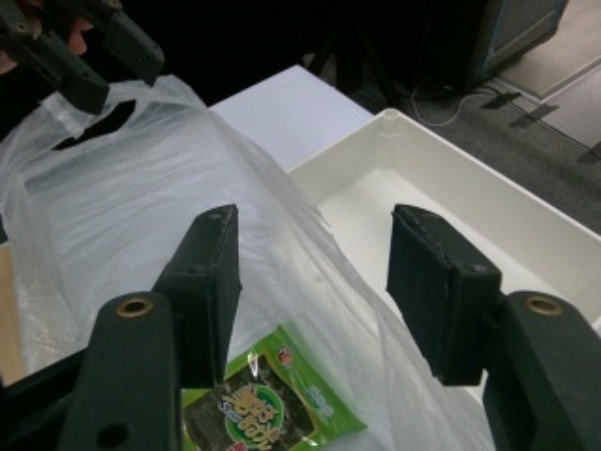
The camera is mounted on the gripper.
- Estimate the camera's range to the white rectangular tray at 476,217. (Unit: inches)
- 18.1 in
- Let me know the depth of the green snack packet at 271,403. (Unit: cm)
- 35.6 cm
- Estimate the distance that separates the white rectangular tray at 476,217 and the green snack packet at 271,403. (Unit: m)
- 0.294 m
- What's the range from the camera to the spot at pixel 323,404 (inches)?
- 13.7 in
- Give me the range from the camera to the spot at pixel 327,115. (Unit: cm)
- 61.7 cm
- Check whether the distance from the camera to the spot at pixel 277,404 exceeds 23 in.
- no
